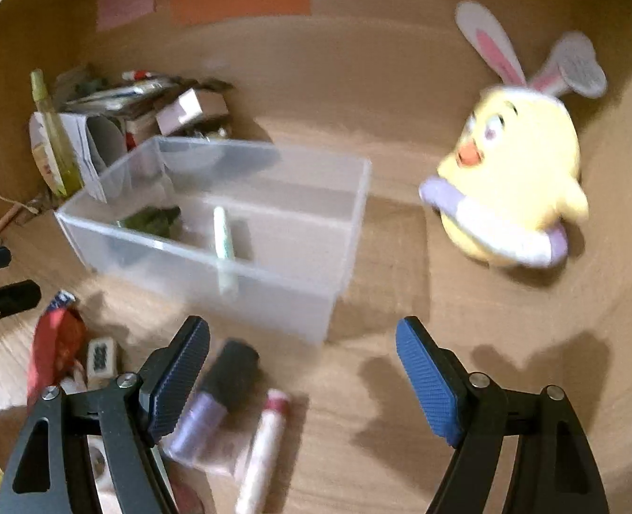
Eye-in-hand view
The purple bottle located at (x=212, y=410) has a depth from the camera of 5.6 inches.
The white tube located at (x=264, y=450) and pixel (x=456, y=84) differ in depth, and the closer of them is the white tube located at (x=264, y=450).
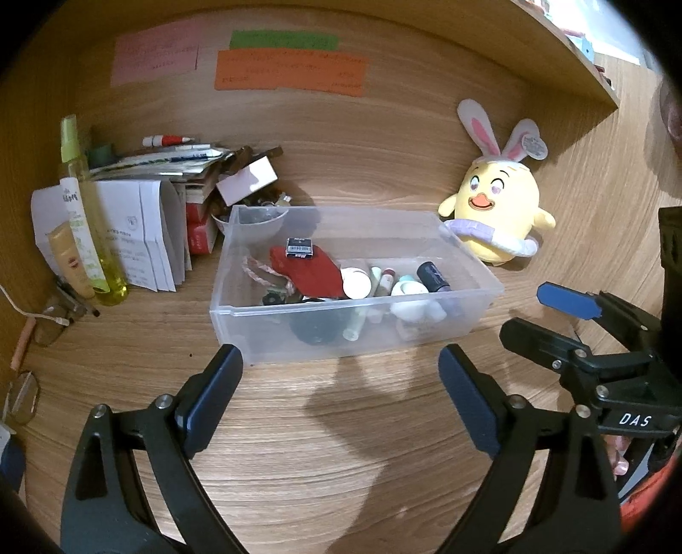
Pixel (x=298, y=468) has a depth from the camera of 5.7 inches.
Pixel (x=150, y=225) and pixel (x=487, y=365) differ in depth, and the closer of them is pixel (x=150, y=225).
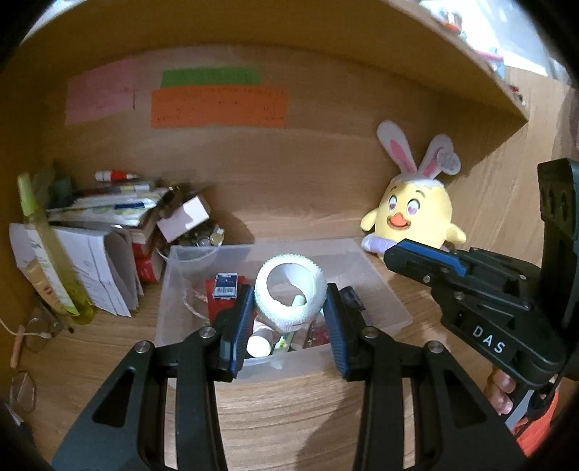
The small blue packet located at (x=226, y=285) has a depth from the camera of 10.2 inches.
The white capped tube located at (x=259, y=344) and pixel (x=228, y=259) differ in depth, and the closer of them is the white capped tube located at (x=259, y=344).
